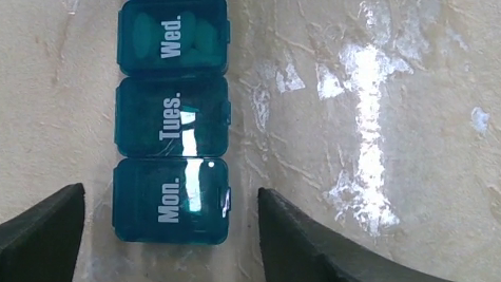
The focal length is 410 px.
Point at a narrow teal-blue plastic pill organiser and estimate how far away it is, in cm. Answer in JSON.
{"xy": [171, 194], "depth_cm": 14.3}
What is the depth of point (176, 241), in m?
0.143
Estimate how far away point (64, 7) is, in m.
0.178
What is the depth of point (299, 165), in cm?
15.5
